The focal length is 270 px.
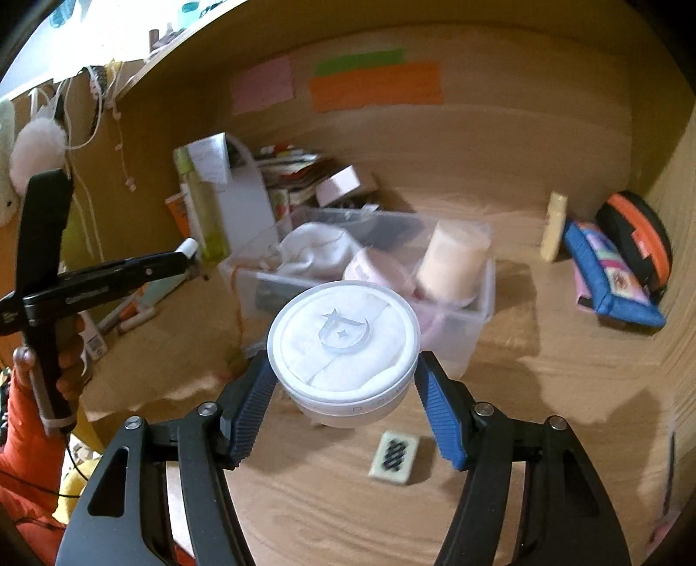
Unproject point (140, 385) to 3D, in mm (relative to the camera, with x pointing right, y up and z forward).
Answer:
(-234, -111, 229)

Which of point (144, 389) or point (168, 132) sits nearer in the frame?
point (144, 389)

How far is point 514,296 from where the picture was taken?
0.875 ft

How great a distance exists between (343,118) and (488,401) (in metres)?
0.417

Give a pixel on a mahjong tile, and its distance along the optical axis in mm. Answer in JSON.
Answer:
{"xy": [393, 454], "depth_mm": 146}

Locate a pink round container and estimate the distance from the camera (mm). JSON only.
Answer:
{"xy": [370, 270], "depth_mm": 216}

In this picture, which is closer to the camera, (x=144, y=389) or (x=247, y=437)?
(x=247, y=437)

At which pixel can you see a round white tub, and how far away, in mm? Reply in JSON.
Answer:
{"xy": [343, 344], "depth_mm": 104}

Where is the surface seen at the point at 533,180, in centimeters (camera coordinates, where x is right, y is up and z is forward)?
(27.5, 15.8, 29.5)

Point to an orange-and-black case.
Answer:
(640, 240)

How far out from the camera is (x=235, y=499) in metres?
0.136

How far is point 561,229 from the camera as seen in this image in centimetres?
26.8

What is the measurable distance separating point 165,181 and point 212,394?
0.406 metres

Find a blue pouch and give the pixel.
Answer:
(609, 278)

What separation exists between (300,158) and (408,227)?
189 mm

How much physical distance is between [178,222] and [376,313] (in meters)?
0.478

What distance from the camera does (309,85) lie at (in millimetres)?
342

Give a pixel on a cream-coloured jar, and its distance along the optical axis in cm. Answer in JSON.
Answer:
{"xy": [453, 265], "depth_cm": 21.5}

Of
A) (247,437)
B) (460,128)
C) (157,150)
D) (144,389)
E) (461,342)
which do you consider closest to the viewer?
(247,437)

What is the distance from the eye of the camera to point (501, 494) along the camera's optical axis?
0.129 ft

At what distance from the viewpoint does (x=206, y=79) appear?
37.4 cm

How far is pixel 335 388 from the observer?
0.094 metres

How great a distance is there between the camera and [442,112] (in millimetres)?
300
